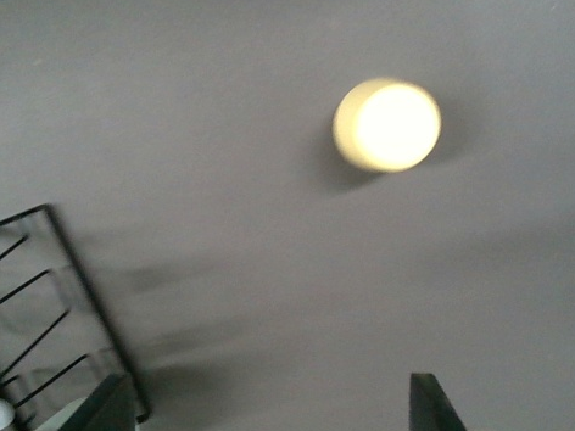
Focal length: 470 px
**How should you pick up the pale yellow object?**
Lower your open gripper over it and close gently on its sides so it doesn't tip or get squashed.

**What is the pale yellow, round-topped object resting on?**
A plain grey surface.

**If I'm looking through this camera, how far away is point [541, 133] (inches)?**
I'd say 16 in.

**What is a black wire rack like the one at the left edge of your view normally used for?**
It is normally used for holding or draining things such as dishes.

